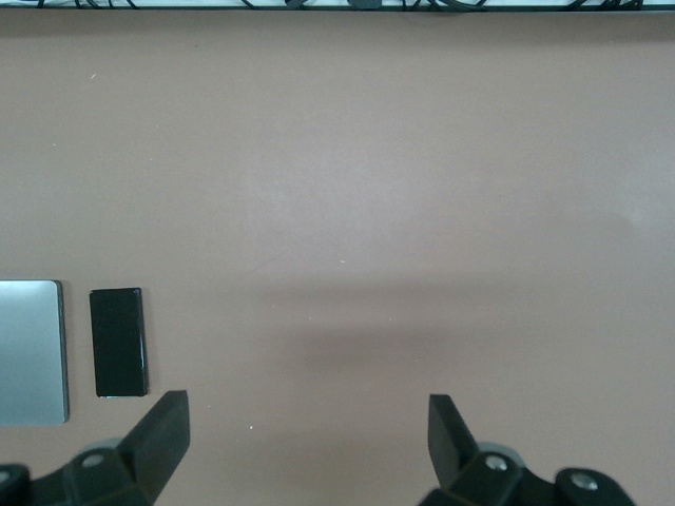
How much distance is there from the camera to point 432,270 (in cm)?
57.7

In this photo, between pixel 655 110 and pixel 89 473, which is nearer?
pixel 89 473

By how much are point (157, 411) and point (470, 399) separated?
21.42 inches

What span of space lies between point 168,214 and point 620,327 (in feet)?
2.18

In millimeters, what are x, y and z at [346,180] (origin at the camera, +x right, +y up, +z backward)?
(9, 103, -571)

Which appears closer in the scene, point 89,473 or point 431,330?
point 89,473

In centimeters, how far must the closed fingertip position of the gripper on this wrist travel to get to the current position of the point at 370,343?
42.9

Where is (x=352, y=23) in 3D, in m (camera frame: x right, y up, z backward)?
(0.017, 0.318, -0.559)

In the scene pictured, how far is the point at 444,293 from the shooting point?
57.9cm

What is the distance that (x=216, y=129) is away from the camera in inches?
22.40

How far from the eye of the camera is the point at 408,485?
0.60 metres

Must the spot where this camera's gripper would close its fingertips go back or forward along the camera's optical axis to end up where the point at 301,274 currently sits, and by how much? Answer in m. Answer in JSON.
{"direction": "forward", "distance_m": 0.416}

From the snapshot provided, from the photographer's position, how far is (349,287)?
58.0cm

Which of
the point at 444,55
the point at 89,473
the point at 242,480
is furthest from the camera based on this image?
the point at 242,480

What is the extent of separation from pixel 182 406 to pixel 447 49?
57.3 centimetres

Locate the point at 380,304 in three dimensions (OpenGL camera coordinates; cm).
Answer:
(5.7, -7.0, -58.1)

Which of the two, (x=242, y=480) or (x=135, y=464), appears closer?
(x=135, y=464)

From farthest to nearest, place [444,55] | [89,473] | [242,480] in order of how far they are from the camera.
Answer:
[242,480]
[444,55]
[89,473]

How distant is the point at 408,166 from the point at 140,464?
1.684 feet

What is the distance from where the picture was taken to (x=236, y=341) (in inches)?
23.06

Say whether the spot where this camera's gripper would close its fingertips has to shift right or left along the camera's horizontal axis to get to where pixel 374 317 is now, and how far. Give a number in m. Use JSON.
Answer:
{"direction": "right", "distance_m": 0.060}

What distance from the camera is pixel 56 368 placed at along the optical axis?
0.58 m

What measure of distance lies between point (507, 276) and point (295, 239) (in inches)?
11.99

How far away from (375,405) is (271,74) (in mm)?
492

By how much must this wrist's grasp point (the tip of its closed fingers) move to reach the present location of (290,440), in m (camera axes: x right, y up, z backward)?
(-0.062, -0.211, -0.430)

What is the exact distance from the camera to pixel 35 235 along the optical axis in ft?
1.90

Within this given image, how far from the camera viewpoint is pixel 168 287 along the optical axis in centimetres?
58.3
